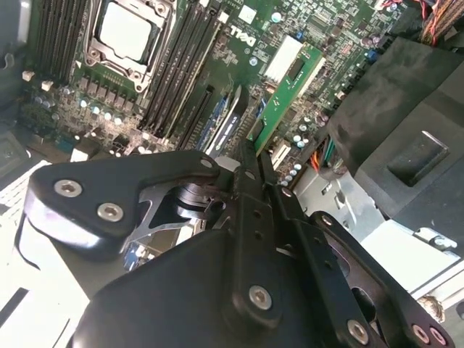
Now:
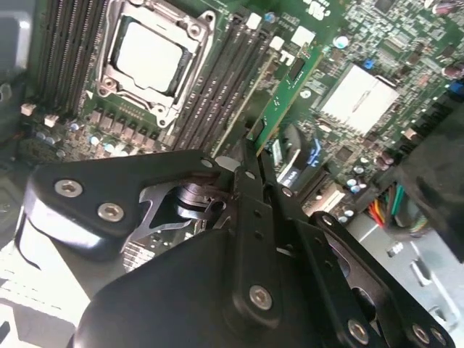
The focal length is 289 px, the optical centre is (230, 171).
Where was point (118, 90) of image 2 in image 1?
[102, 59]
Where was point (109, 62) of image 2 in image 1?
[94, 36]
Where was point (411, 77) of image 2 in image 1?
[336, 46]
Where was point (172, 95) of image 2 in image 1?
[146, 63]
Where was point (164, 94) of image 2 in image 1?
[138, 63]
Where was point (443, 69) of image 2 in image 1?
[361, 40]
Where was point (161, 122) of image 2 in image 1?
[137, 87]
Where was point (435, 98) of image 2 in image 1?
[358, 64]
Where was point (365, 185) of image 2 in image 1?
[307, 140]
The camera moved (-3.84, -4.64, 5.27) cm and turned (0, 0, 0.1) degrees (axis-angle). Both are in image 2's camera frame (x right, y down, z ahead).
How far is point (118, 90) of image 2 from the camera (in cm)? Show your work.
In image 1: (102, 59)
Lens distortion: small
Corrected for the turn = (102, 59) rotated by (0, 0, -0.1) degrees = (102, 59)
Shift in y = 59 − 90 = -31 px
Pixels from centre = 59 − 171 = -112 px
Depth = (focal length × move down − pixels from centre × move ahead) / shift = (289 × (-4.64) − (-112) × 5.27) / (-31) = (-1340.96 − (-590.24)) / (-31) = -750.72 / (-31) = 24.2 cm
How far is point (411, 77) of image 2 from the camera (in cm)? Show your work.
In image 1: (336, 46)
Lens distortion: small
Corrected for the turn = (336, 46) rotated by (0, 0, -0.1) degrees = (336, 46)
Shift in x = 336 − 411 = -75 px
Pixels from centre = 336 − 230 = 106 px
Depth = (focal length × move right − pixels from centre × move ahead) / shift = (289 × (-3.84) − 106 × 5.27) / (-75) = (-1109.76 − 558.62) / (-75) = -1668.38 / (-75) = 22.2 cm
